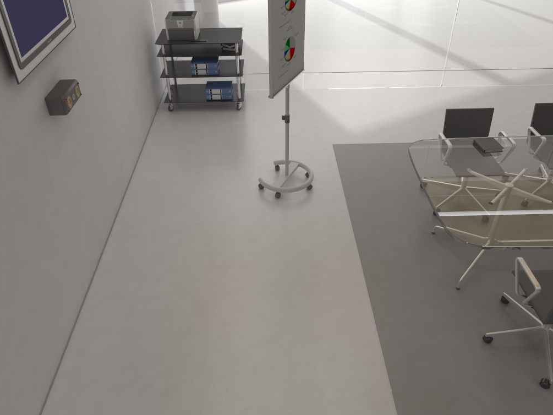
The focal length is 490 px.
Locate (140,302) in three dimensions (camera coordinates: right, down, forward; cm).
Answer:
(-100, 69, 356)

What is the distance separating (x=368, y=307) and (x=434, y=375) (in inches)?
25.7

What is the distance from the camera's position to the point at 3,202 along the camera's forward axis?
8.28 feet

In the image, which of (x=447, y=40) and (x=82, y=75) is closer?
(x=82, y=75)

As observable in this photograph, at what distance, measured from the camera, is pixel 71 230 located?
11.1 feet

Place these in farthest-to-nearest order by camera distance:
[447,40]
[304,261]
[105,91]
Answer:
[447,40], [105,91], [304,261]

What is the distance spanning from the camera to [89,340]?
3291mm

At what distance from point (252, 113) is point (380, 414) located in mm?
4063

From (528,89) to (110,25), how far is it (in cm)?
533

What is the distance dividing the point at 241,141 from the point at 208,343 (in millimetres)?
2744

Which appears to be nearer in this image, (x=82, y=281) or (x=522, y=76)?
(x=82, y=281)

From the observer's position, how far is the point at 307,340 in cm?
328

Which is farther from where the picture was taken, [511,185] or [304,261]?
[304,261]

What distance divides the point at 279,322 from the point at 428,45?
4.52 meters

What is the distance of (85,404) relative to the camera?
115 inches

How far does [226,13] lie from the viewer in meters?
5.98

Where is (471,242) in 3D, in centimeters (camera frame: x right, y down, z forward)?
(119, 21, 297)

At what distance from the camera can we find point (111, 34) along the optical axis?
439 centimetres

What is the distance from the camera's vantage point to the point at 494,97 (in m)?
6.35

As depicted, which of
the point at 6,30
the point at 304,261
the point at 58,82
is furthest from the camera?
the point at 304,261

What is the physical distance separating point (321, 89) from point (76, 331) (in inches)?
177

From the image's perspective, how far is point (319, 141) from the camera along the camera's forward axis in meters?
5.46

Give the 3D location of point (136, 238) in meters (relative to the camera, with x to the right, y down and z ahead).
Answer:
(-1.19, 0.26, 4.14)
